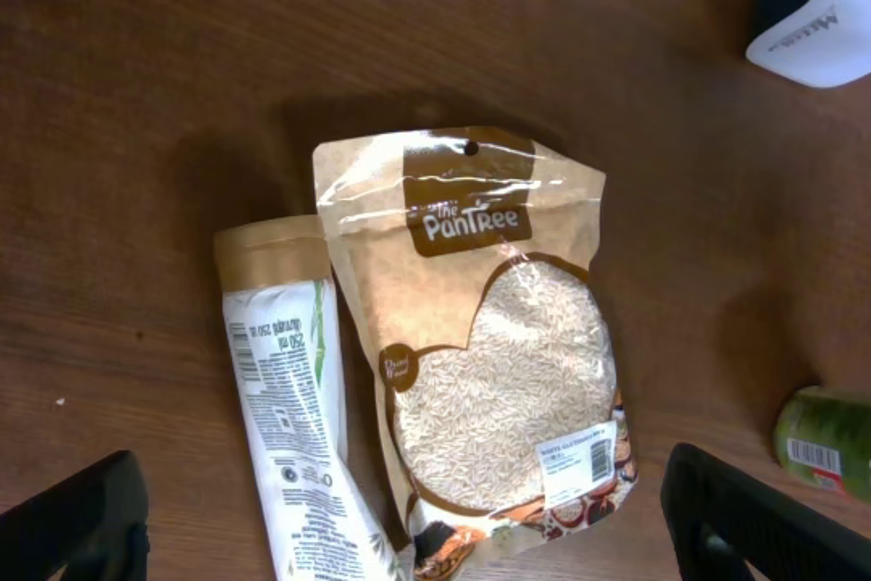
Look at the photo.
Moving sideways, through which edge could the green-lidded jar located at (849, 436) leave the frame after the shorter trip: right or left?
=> right
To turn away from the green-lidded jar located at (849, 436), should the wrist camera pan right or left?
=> left
